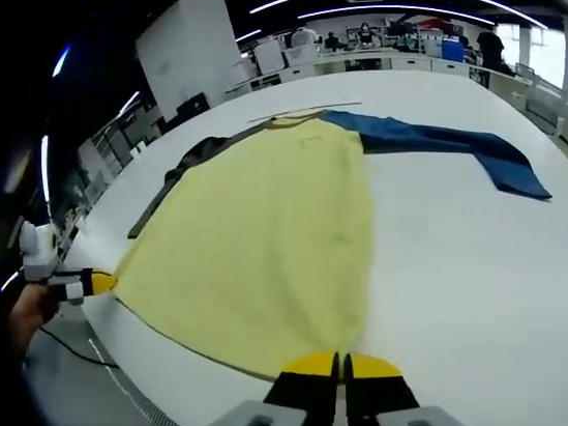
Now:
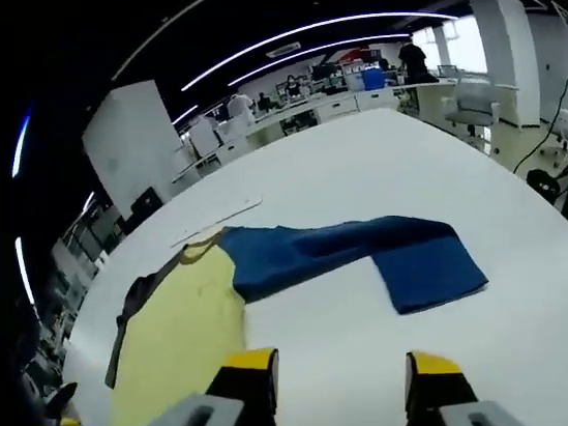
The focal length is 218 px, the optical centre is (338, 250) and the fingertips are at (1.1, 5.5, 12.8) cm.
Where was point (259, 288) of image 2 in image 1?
[378, 145]
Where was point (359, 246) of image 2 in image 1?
[467, 144]
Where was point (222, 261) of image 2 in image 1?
[330, 127]
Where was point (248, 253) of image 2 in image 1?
[361, 125]
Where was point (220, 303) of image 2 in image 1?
[334, 148]
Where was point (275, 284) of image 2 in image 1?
[393, 146]
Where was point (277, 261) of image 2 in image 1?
[396, 133]
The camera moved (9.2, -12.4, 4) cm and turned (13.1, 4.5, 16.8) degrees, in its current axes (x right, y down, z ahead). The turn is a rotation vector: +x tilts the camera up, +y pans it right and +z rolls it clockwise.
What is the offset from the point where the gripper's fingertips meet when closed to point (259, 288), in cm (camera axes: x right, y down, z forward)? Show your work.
Match in image 1: (378, 145)
Lens distortion: too large to triangulate
Depth ≈ 23.2 cm
Right of the camera ≈ -9.0 cm
Down from the camera ≈ 4.3 cm
From the fingertips = (right, down, depth) - fingertips = (-9.0, 4.3, 23.2) - (1.1, 5.5, 12.8) = (-10.1, -1.2, 10.4) cm
Between the fingers? no
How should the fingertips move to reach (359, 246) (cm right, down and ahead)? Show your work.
Match in image 1: (467, 144)
Lens distortion: too large to triangulate
Depth ≈ 23.7 cm
Right of the camera = (x - centre x) * depth / focal length = (359 - 338) * 23.7 / 218 = 2.3 cm
Down from the camera = (y - centre y) * depth / focal length = (246 - 250) * 23.7 / 218 = -0.4 cm
From the fingertips = (right, down, depth) - fingertips = (2.3, -0.4, 23.7) - (1.1, 5.5, 12.8) = (1.2, -5.9, 10.9) cm
Between the fingers? no
